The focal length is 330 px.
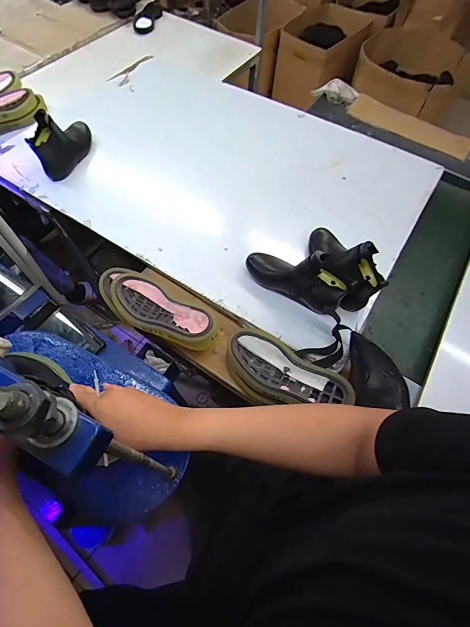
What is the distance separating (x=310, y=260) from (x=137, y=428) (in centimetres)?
44.1

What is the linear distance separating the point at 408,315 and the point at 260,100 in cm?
89.6

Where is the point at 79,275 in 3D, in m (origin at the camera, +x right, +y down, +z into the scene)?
(-0.734, -0.180, 1.546)

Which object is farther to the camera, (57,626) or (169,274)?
(169,274)

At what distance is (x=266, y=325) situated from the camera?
2.438ft

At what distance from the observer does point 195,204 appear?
3.080 ft

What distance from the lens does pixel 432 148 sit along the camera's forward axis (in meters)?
1.156

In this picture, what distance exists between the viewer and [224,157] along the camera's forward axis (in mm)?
1100

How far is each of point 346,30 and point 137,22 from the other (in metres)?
1.340

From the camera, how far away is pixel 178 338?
675mm

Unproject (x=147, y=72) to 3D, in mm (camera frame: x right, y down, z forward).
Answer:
(-316, -871, 1188)

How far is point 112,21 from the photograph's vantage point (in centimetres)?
140.8

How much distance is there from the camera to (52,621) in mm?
319

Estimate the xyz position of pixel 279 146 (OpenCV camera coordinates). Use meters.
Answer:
(0.146, -0.543, 1.066)

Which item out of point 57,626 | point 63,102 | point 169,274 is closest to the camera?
point 57,626

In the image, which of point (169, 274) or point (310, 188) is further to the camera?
point (310, 188)

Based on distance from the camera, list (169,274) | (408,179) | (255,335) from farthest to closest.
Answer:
(408,179), (169,274), (255,335)

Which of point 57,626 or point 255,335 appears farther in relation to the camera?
point 255,335

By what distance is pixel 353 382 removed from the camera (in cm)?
67.3

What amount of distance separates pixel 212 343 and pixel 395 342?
1.539ft

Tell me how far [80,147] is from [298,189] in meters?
0.668

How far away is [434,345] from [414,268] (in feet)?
0.835

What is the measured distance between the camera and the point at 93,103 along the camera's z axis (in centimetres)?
116.6
